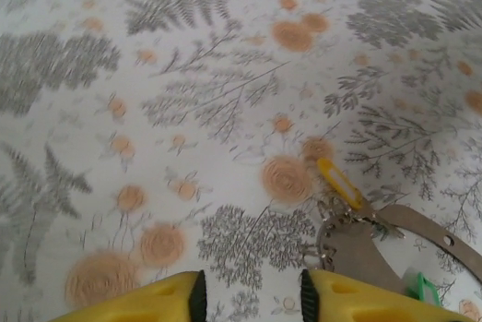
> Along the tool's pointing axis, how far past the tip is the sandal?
Depth-wise, along the approach, the sandal lies in front of the fingers by 13.5 cm.
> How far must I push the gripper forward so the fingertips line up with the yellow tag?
Measured along the approach axis, the fingertips are short of the yellow tag by 17.3 cm.
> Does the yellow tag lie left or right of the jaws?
In the photo, the yellow tag is found to the right of the gripper.
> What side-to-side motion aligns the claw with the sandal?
For the fingers to line up with the sandal, the hand should shift 8.3 cm right.
